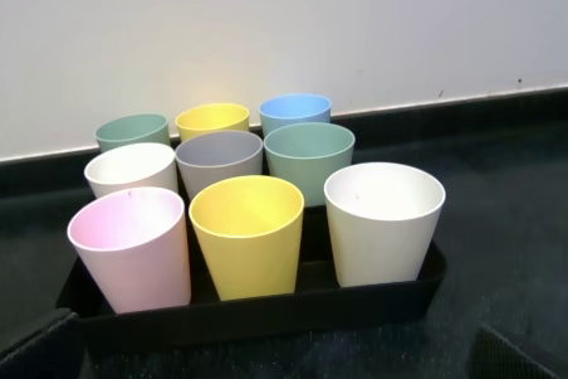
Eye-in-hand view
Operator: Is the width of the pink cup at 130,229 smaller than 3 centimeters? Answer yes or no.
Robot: No
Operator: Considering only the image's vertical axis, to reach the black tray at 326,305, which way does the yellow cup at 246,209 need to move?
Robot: Down
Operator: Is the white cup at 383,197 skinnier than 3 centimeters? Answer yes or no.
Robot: No
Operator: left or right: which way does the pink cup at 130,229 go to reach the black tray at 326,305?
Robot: Right
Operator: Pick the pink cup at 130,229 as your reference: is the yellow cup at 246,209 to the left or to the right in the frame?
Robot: Right
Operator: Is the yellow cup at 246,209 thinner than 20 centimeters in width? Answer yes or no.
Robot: Yes
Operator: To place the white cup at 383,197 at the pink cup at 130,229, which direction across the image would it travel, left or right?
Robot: Left
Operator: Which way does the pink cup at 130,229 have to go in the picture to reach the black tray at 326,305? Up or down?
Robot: Down
